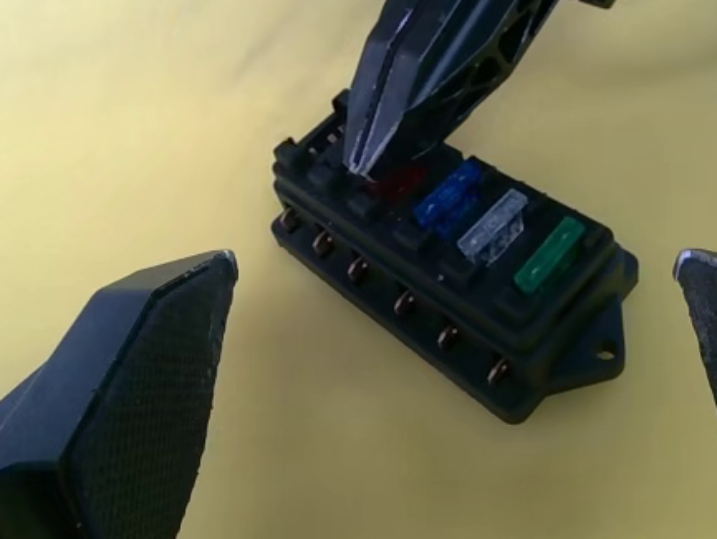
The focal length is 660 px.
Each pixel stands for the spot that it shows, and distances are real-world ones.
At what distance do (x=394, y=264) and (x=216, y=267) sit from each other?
0.216 feet

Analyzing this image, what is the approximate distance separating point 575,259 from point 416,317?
41mm

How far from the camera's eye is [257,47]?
268 millimetres

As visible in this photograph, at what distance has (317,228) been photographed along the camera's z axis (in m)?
0.178

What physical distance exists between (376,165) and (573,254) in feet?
0.159

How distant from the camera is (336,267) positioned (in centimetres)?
17.5

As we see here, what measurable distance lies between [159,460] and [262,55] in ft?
0.709

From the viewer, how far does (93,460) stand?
63 millimetres

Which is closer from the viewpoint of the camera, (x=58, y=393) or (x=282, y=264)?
(x=58, y=393)

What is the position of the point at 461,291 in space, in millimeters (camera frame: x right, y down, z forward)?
(22, 5, 144)

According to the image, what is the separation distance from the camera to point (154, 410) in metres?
0.075

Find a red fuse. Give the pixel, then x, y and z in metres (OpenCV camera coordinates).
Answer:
(398,179), at (0.010, -0.022, 0.162)

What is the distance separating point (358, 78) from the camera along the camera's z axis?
149 mm

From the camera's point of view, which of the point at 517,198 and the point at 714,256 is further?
the point at 517,198

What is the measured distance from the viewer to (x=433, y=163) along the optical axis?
16.2cm

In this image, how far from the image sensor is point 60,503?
6.1cm

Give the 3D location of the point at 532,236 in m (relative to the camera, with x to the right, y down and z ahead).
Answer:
(0.039, -0.007, 0.145)

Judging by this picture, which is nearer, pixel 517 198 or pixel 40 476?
pixel 40 476
